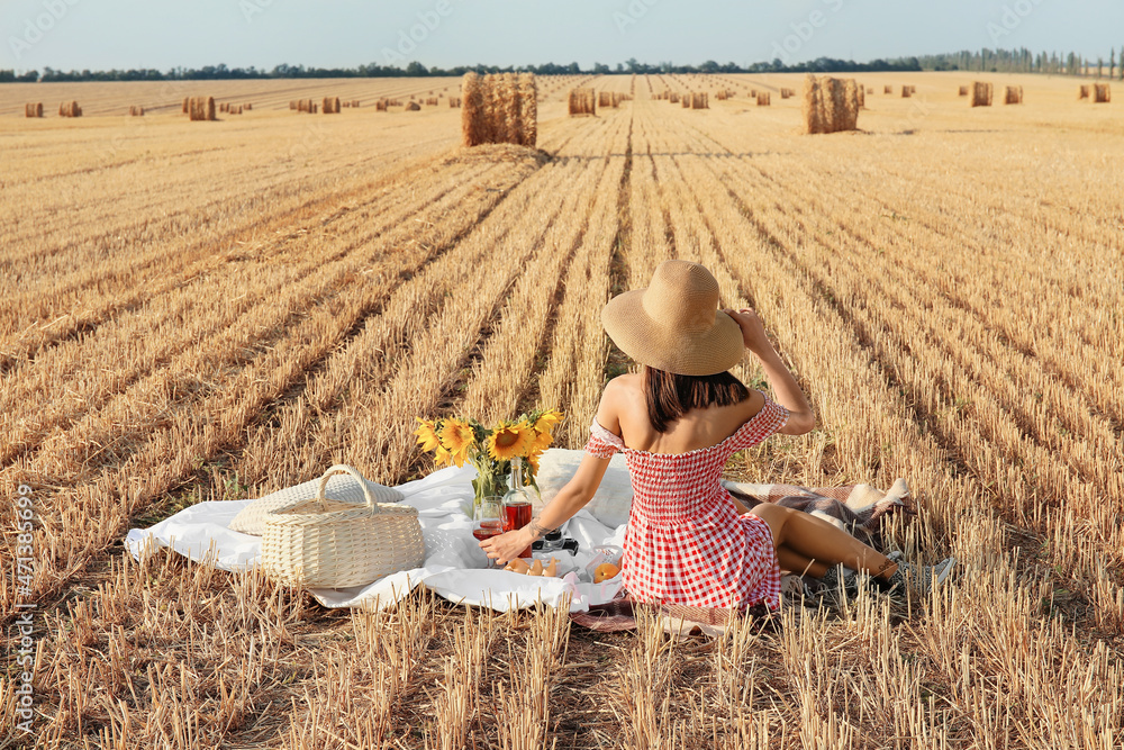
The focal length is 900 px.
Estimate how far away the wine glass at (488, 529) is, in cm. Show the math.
Edge pixels: (487, 495), (487, 567)
Real span ≈ 32.5 cm
Apparent span = 567 − 495 = 72 px
Distance from the camera = focal length × real span ÷ apparent span = 900 × 32.5 ÷ 72 = 406.2 cm
